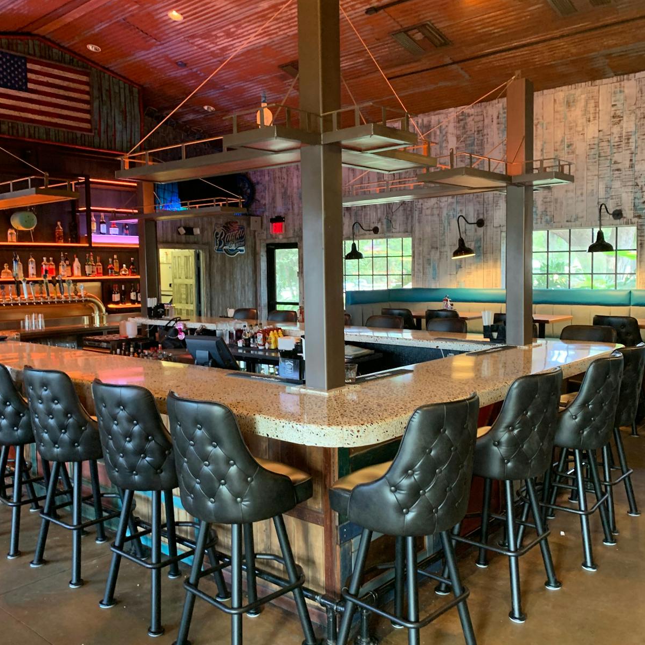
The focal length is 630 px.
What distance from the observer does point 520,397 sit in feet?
9.08

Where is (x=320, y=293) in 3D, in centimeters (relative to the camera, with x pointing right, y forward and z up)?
(-1, 308, 14)

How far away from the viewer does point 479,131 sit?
9656mm

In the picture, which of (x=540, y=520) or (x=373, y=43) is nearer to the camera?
(x=540, y=520)

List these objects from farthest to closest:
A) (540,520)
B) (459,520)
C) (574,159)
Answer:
(574,159) > (540,520) > (459,520)

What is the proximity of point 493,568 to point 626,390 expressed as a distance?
1387 mm

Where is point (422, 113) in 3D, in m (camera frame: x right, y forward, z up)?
(1.63, 10.24, 3.41)

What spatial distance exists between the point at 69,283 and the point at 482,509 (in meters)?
7.16

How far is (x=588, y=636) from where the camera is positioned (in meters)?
2.68

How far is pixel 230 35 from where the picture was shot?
25.6 feet

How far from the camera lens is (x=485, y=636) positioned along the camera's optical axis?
8.80ft

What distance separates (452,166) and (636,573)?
245 cm

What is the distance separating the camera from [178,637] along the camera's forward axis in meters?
2.61

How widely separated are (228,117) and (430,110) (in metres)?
8.04

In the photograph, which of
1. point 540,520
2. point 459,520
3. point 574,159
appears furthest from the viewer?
point 574,159

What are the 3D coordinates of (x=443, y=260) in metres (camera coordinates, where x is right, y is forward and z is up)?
(1.97, 10.25, 1.02)

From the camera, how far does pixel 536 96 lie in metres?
9.16

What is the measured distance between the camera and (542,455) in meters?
2.90

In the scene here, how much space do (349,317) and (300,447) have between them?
427 centimetres

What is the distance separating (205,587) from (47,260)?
708 centimetres

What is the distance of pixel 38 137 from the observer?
8.78 metres

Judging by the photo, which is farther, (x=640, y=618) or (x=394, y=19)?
(x=394, y=19)

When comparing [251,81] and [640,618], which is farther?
[251,81]
